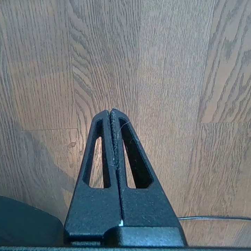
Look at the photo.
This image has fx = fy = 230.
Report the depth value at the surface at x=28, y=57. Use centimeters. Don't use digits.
forty centimetres
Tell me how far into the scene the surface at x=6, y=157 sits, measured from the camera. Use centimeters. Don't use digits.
forty-seven centimetres
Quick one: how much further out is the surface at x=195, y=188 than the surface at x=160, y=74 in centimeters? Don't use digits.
twelve centimetres
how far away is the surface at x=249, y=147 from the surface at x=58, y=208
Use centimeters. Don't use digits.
forty-seven centimetres
